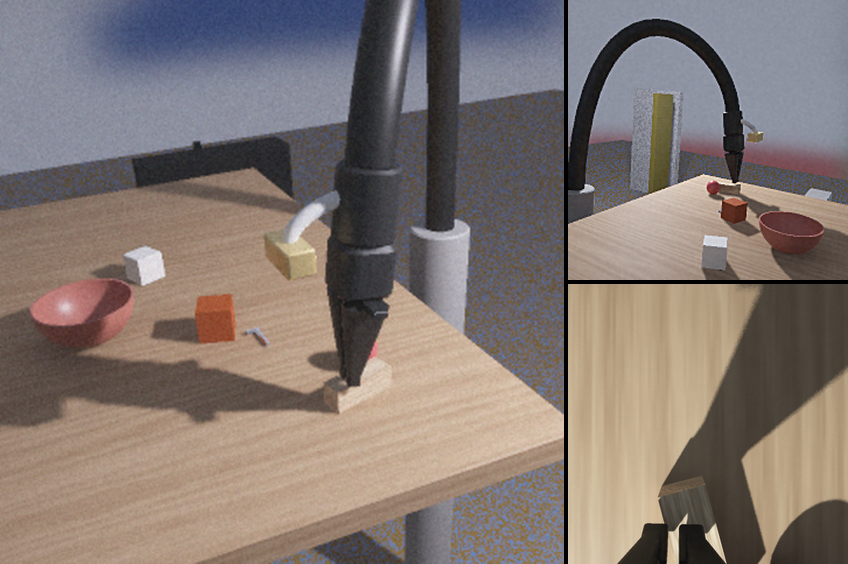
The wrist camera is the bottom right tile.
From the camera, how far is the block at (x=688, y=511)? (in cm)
around 13.3 centimeters
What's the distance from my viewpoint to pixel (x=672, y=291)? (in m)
around 0.157 meters
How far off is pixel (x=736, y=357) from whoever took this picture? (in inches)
around 6.3 inches
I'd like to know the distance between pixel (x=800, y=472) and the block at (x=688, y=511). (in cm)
around 6.8 centimeters
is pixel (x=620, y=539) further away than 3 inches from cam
yes
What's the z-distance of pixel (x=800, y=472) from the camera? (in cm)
around 16.3 centimeters
